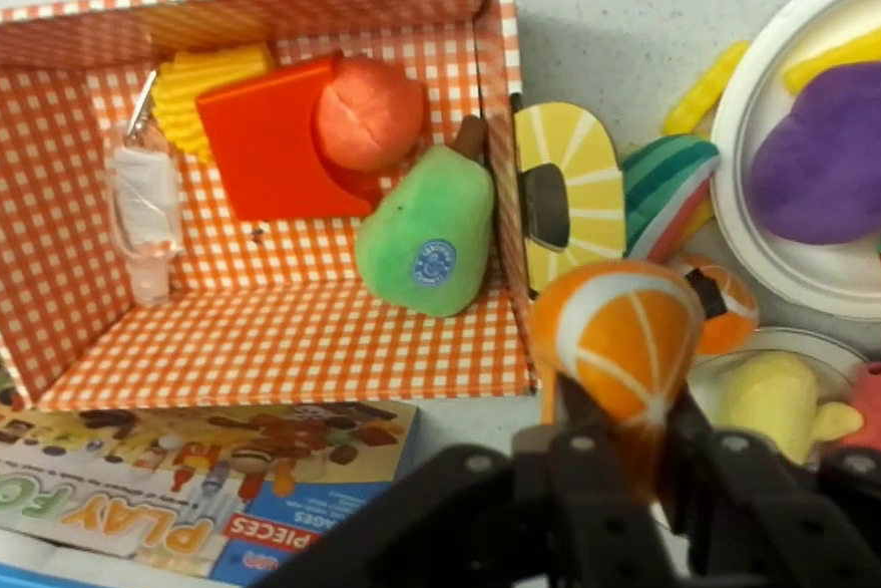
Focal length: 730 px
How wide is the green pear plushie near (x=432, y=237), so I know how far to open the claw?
Approximately 0.076 m.
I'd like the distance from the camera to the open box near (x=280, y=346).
Approximately 0.376 m.
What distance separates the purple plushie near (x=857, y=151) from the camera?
Approximately 0.301 m.
